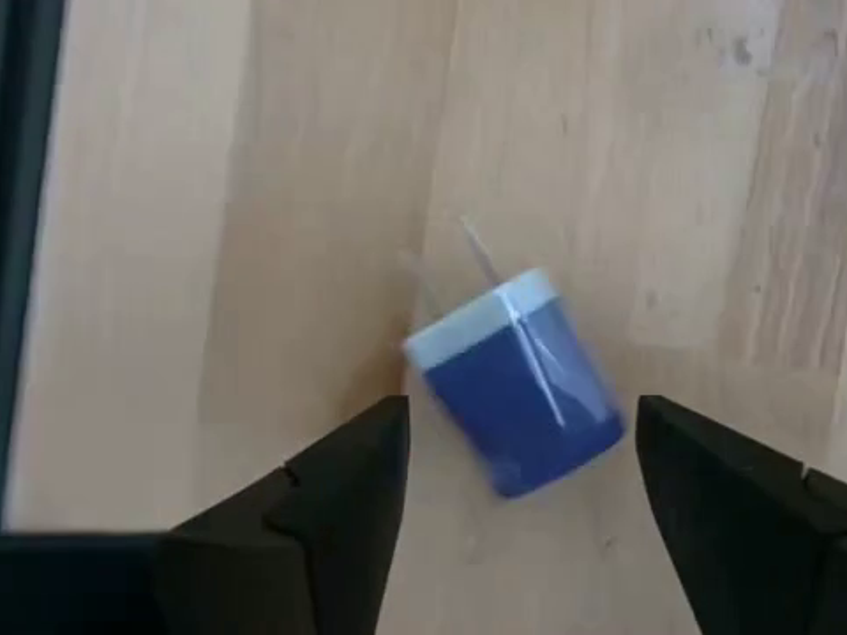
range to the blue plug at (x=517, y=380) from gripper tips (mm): 16
